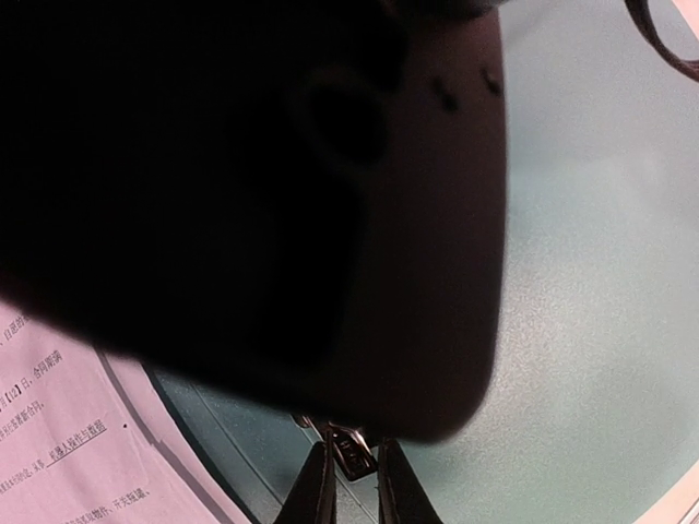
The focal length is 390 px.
Q1. How far away from the viewer does point x=638, y=475 sit?
A1. 107mm

Q2. How far away from the viewer does point x=674, y=126 sit?
A2. 113mm

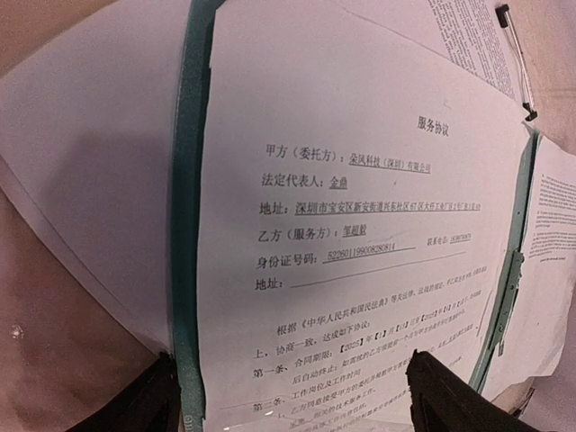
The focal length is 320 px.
Q3. How far away from the viewer does point x=293, y=267 sit?
A3. 116mm

Q4. How far away from the viewer does point x=317, y=364 sit?
A4. 129mm

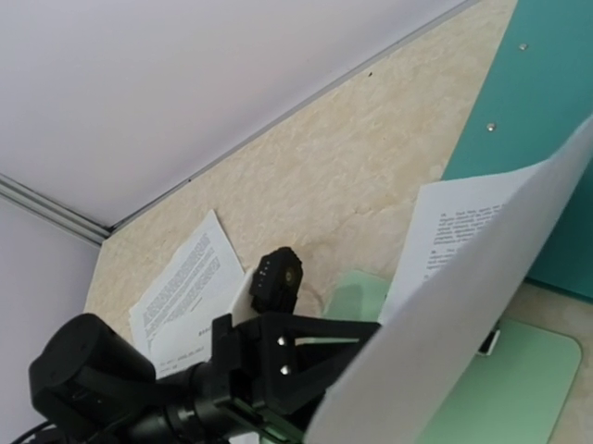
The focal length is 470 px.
Q5. How far away from the viewer does point x=205, y=54 sit?
A5. 598mm

Q6. How far away from the viewer does point x=31, y=95 sit?
A6. 659mm

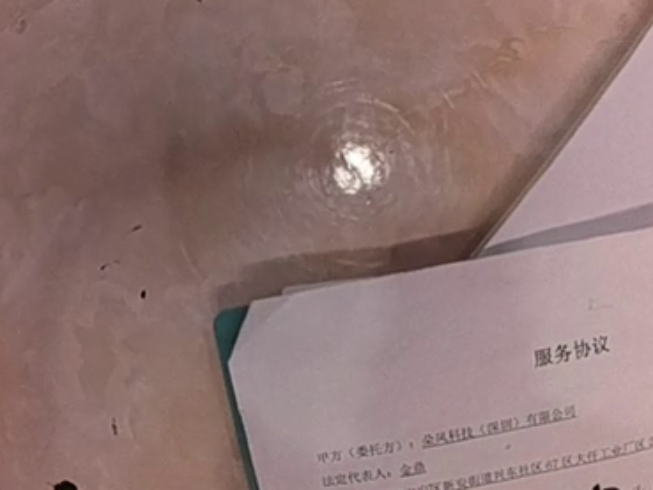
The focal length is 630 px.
Q7. How far away from the viewer does point x=43, y=469 sit?
A7. 215mm

Q8. How far away from the viewer does point x=321, y=259 sit?
A8. 199mm

